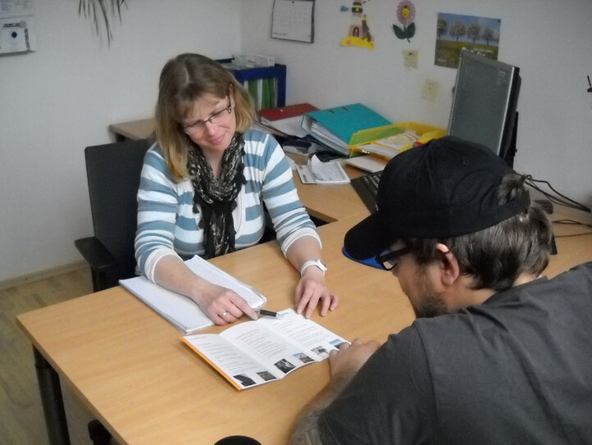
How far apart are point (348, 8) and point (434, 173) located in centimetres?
207

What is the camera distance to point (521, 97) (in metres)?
2.34

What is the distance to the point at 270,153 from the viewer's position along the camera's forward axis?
6.39 ft

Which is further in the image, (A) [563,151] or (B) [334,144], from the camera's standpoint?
(B) [334,144]

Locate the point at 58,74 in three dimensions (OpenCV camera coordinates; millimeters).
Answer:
(-1074, -672, 2988)

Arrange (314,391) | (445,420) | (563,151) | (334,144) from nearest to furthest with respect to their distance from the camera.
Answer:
(445,420) → (314,391) → (563,151) → (334,144)

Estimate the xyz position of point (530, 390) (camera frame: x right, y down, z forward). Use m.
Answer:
(0.31, 0.22, 0.87)

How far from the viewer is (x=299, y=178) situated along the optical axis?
249cm

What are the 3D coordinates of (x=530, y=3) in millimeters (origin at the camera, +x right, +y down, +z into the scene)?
(795, -741, 2234)

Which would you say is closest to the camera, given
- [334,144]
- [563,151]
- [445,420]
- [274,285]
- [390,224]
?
[445,420]

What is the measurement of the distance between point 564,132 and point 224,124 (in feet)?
3.88

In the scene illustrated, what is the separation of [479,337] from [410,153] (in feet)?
1.03

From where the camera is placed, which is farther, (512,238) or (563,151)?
(563,151)

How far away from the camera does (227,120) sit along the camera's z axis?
1.83 m

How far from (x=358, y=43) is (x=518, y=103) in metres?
0.82

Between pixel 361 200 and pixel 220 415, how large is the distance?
3.97 ft

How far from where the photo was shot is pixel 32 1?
281 cm

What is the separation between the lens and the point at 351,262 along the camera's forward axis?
181cm

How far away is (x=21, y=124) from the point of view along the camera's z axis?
9.68ft

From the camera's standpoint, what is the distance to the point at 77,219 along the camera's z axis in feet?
10.6

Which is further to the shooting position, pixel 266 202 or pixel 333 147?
pixel 333 147

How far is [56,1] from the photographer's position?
2889 mm

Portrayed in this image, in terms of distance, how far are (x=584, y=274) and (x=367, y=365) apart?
38 centimetres
